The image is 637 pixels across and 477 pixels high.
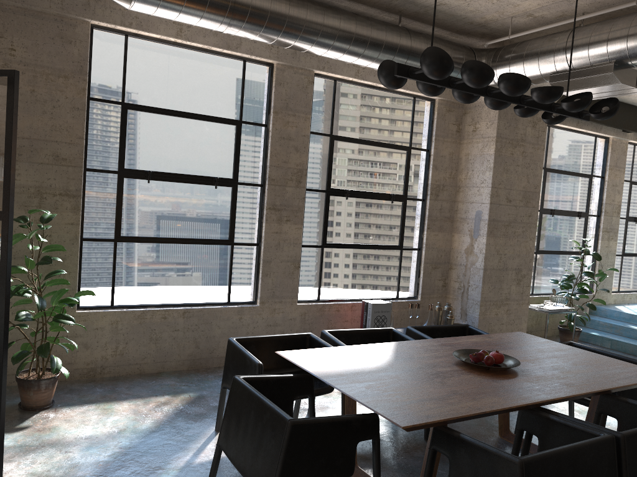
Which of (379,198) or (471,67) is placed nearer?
(471,67)

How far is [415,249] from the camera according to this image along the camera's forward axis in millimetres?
6948

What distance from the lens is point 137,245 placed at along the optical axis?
5191 mm

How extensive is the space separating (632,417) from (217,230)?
3.87 metres

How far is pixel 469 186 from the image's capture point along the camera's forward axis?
694cm

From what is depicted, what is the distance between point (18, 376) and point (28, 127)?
6.61 ft

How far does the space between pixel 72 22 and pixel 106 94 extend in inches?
25.0

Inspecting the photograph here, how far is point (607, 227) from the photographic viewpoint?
8.92m

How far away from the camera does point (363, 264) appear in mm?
6569

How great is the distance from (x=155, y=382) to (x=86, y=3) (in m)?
3.36

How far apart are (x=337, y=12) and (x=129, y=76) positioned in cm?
201

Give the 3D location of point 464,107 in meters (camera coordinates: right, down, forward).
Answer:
(1.87, -1.67, 7.05)

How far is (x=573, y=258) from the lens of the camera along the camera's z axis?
7.88 m

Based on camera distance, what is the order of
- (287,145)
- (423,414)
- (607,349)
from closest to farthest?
(423,414)
(287,145)
(607,349)

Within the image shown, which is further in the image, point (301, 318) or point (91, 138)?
point (301, 318)

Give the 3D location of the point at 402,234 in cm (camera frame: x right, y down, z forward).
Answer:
(104, -5, 682)

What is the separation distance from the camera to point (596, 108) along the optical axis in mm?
3914

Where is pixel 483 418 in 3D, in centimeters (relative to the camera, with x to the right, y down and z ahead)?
(142, 156, 477)

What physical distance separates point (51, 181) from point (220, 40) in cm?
204

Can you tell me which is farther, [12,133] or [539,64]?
[539,64]

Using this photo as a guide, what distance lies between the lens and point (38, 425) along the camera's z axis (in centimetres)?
396

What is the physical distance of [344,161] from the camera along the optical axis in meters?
6.30

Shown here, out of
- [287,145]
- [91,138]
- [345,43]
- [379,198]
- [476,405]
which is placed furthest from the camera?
[379,198]
